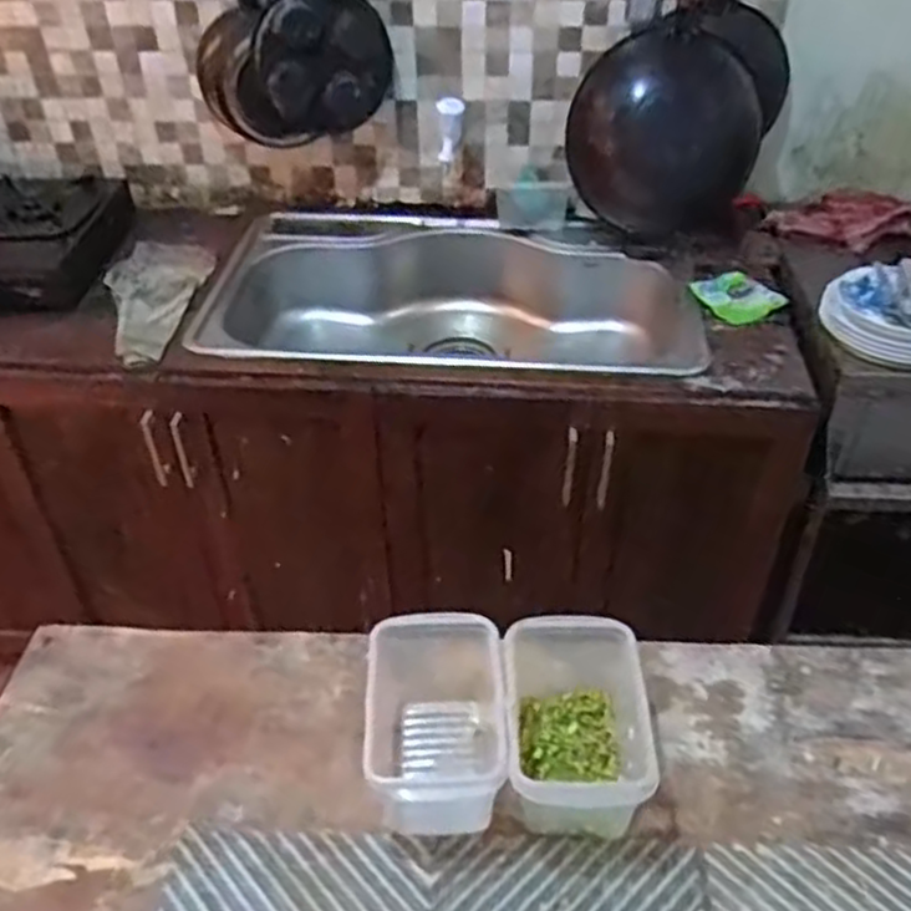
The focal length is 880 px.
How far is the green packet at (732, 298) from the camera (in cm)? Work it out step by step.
Edges: (689, 285), (787, 302)
Physical span ≈ 16.9 cm
Apparent span = √((787 − 689)² + (302 − 285)²) = 99 px
Distance from the camera = focal length × physical span ÷ apparent span = 880 × 16.9 ÷ 99 = 150.2 cm
